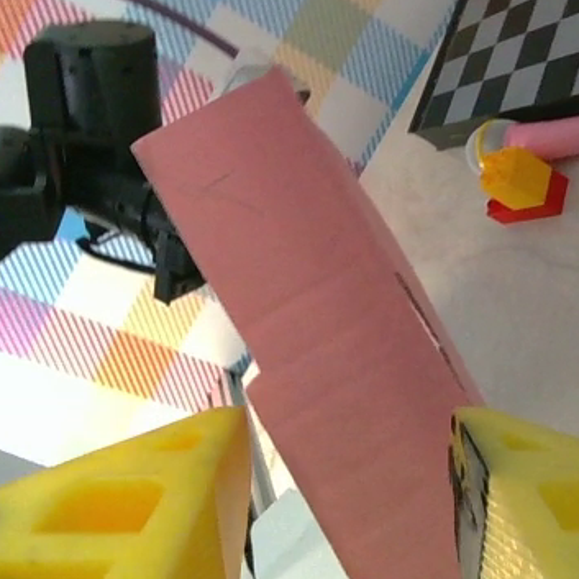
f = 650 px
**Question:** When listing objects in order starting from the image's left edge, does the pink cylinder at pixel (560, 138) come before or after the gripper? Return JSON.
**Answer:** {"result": "after"}

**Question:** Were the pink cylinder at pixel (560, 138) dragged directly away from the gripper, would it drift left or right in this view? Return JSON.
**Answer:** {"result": "right"}

